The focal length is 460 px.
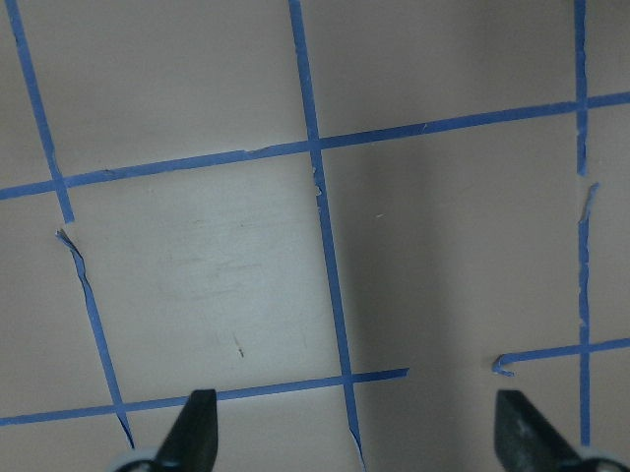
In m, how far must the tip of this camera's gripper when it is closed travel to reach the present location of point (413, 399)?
0.345

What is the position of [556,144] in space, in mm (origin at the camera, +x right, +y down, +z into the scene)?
(217, -85, 414)

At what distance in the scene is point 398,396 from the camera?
474 millimetres

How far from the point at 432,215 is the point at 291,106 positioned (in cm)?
16.5

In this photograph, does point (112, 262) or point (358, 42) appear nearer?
point (358, 42)

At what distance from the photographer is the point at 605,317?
1.482 ft

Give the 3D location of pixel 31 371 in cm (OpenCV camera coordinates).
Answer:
(-29.5, 13.8, 47.0)

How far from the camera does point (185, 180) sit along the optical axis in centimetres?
42.5

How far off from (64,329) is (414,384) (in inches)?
14.19

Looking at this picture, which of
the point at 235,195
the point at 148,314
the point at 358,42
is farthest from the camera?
the point at 148,314

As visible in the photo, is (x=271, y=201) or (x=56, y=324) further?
(x=56, y=324)

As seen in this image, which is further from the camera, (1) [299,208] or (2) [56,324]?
(2) [56,324]

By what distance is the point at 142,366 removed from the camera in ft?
1.537

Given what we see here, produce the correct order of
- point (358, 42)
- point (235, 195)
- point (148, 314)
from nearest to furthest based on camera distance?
point (358, 42) < point (235, 195) < point (148, 314)

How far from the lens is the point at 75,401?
478 mm

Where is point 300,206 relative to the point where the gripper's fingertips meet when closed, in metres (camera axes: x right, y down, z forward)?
(-0.028, -0.087, 0.269)

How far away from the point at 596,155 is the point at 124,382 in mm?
510

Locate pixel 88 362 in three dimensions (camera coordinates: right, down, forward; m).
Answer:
(-0.235, 0.128, 0.468)

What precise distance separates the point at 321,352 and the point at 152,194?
227 mm

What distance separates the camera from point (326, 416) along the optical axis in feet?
1.574

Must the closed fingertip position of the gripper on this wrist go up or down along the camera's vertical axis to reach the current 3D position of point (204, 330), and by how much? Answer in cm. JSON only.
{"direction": "down", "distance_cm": 3.6}

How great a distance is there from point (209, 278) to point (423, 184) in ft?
0.737

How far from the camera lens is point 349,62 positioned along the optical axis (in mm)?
400

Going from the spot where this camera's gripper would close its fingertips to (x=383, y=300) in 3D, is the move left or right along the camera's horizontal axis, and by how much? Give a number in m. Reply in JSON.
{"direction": "right", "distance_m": 0.052}

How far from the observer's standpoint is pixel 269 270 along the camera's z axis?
444mm

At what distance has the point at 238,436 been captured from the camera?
486 millimetres

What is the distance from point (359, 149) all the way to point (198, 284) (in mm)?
203
